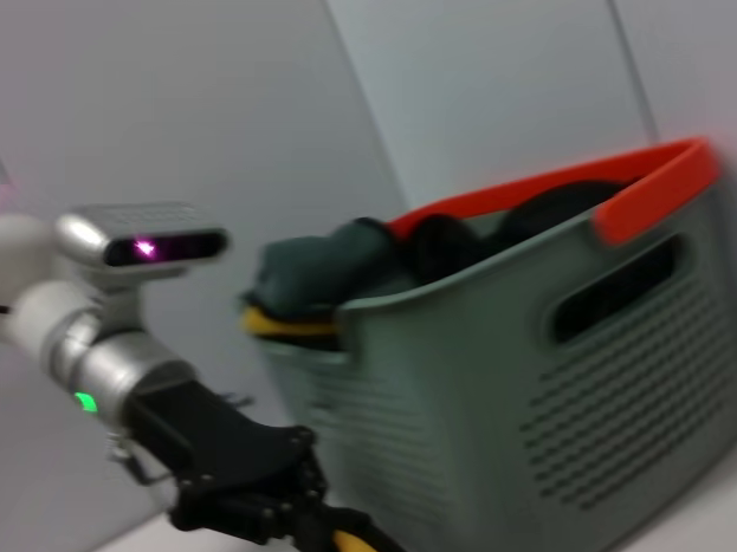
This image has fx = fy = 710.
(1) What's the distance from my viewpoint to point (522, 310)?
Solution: Approximately 378 mm.
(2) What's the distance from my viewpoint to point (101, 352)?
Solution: Approximately 469 mm.
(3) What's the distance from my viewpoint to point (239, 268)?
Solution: Approximately 759 mm.
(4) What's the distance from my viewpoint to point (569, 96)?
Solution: Approximately 567 mm.
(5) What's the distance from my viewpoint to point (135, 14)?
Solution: Approximately 722 mm.
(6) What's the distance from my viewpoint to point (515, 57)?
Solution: Approximately 602 mm.
